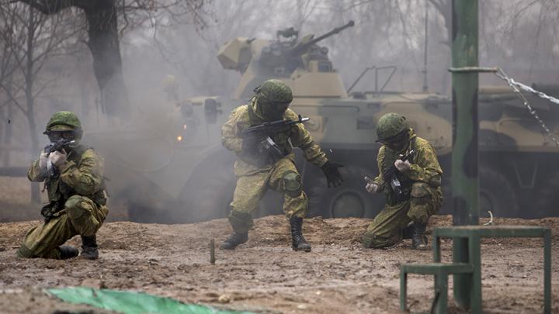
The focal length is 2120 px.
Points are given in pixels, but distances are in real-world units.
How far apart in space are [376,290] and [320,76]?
16111 mm

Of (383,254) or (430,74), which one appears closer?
(383,254)

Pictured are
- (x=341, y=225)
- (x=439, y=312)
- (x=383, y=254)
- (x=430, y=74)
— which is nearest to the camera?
(x=439, y=312)

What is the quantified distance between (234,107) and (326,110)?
1299mm

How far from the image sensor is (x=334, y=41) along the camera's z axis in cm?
5381

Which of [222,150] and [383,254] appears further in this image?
[222,150]

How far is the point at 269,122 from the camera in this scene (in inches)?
751

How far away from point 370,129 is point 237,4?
43.7 m

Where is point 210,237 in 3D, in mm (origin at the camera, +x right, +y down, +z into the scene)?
(-736, 855, 22406)

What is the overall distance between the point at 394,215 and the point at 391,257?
1.77m

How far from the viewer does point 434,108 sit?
27891mm

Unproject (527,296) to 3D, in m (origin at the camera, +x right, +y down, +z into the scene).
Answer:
(1.51, 0.85, 12.86)

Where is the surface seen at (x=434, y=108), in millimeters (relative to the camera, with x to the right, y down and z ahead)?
(2042, -635, 27891)

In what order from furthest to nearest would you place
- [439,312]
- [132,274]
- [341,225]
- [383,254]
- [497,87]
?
[497,87] → [341,225] → [383,254] → [132,274] → [439,312]

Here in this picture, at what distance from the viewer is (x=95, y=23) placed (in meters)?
33.7

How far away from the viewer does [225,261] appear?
1744 centimetres

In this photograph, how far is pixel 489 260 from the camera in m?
17.5

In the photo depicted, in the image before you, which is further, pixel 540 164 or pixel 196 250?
pixel 540 164

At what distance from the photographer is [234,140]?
750 inches

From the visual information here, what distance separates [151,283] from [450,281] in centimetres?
201

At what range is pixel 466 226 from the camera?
11.2 metres

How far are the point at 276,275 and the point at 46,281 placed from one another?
6.44ft

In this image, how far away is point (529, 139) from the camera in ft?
91.8
